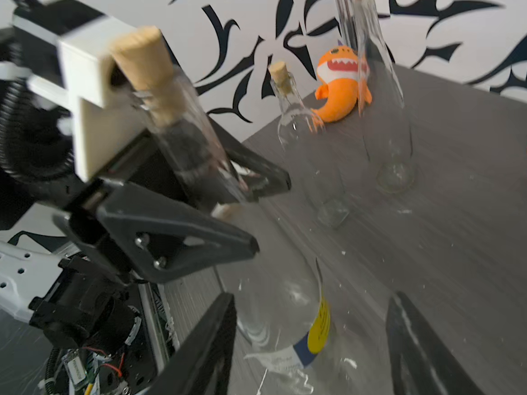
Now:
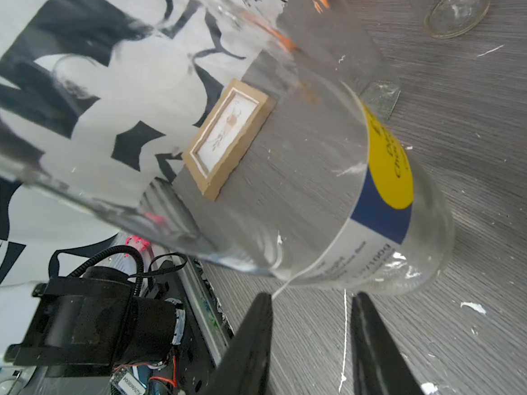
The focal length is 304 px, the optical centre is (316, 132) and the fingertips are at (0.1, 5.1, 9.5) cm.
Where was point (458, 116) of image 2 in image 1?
[375, 244]
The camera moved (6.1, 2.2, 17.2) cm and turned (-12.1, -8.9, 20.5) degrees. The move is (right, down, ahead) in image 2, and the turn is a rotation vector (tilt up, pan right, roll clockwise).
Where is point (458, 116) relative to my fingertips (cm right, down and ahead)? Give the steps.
Same point in image 1: (375, 244)
Lens distortion: small, but non-square pixels can throw off triangulation
Estimated depth: about 28.1 cm
Right of the camera: about 13.2 cm
Down from the camera: about -1.3 cm
From the fingertips = (right, down, depth) - fingertips = (13.2, -1.3, 28.1) - (0.1, 5.1, 9.5) = (13.1, -6.4, 18.6) cm
Between the fingers? no
